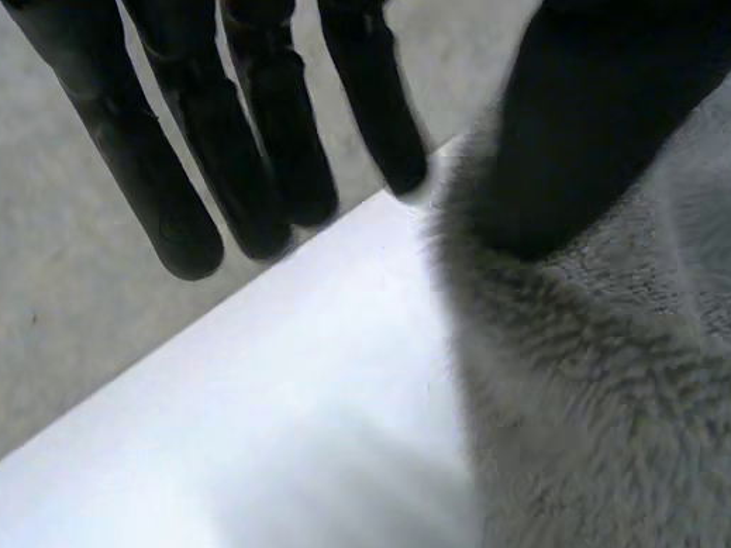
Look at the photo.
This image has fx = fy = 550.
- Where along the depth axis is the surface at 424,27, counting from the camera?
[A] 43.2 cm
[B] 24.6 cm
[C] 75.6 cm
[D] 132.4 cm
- [C] 75.6 cm
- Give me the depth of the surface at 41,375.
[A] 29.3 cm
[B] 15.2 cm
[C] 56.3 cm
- [C] 56.3 cm
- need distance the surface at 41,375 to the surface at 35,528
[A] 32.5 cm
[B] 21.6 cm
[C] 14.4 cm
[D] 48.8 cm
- [B] 21.6 cm
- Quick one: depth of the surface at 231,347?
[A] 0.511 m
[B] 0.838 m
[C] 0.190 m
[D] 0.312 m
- [A] 0.511 m
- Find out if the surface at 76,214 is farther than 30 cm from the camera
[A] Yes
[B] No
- [A] Yes
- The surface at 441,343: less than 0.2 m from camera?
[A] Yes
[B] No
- [B] No
